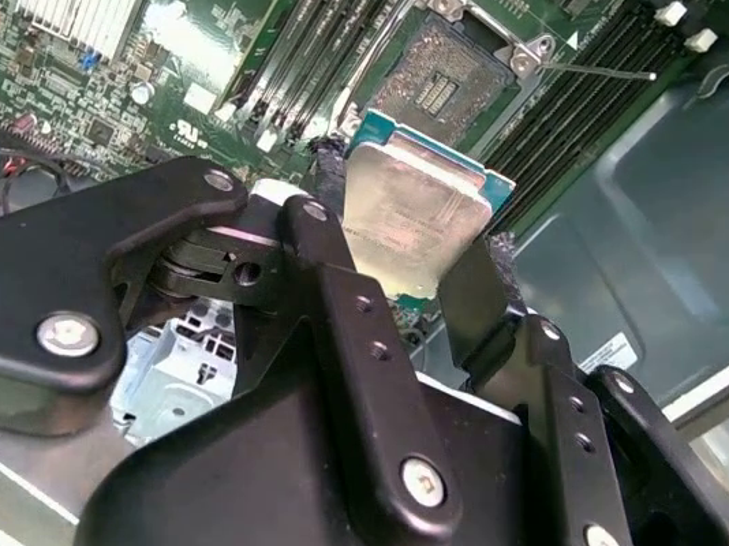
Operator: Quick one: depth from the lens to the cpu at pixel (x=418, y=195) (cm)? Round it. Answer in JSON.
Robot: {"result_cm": 14}
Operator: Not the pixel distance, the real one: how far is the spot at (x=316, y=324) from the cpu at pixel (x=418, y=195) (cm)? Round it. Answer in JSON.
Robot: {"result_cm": 7}
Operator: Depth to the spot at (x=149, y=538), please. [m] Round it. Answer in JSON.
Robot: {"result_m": 0.05}
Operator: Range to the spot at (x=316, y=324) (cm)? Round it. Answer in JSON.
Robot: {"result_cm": 8}
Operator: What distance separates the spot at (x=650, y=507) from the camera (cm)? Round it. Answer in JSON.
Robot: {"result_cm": 10}
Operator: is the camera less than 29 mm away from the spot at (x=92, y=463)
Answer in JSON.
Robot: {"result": false}
